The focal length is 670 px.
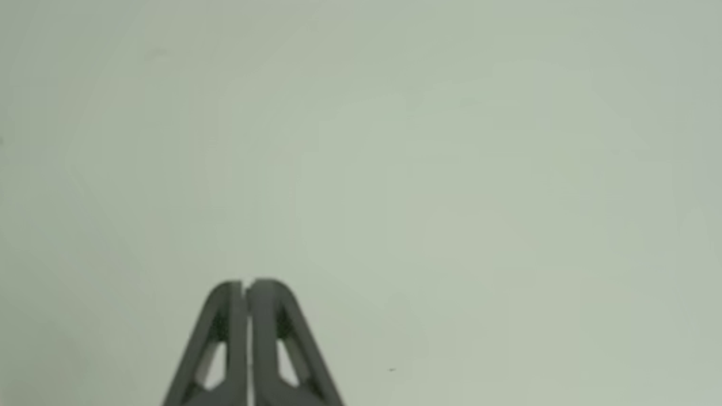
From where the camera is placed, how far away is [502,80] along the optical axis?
0.670 meters

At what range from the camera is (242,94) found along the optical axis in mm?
642

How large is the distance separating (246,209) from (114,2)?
0.245 m

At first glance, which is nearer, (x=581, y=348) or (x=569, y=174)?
(x=569, y=174)

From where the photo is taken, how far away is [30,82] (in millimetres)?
609

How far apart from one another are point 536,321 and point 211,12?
503 millimetres

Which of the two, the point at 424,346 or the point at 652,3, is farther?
the point at 424,346

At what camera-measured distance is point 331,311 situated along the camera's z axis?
2.546ft

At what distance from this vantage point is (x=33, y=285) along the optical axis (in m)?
0.720

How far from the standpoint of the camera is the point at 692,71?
686mm

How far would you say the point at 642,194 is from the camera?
2.443 feet

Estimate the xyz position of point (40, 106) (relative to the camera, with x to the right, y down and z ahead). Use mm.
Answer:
(-317, -98, 621)

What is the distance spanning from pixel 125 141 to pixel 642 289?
1.937 feet

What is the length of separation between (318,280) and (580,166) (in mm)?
293

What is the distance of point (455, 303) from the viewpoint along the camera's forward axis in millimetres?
788

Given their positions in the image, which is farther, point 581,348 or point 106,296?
point 581,348

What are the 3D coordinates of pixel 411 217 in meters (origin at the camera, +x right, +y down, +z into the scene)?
(0.051, 0.017, 0.729)

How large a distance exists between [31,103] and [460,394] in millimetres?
610

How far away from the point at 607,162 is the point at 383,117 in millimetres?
232

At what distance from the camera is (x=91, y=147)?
64.8 centimetres

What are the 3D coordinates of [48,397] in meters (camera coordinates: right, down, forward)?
(-0.408, 0.256, 0.802)
